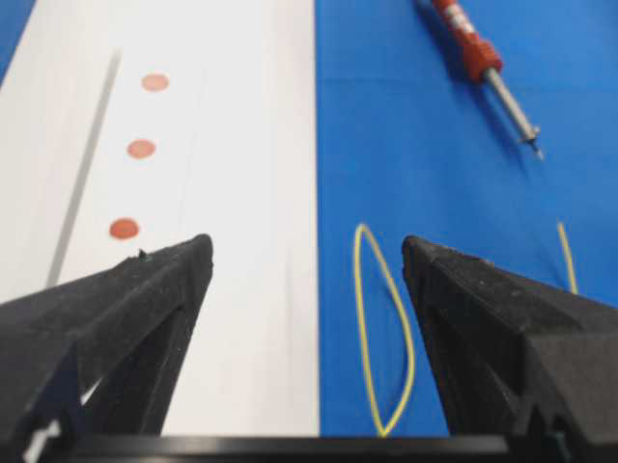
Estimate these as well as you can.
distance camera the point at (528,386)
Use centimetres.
8.1

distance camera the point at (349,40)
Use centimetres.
48.0

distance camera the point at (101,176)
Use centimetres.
35.6

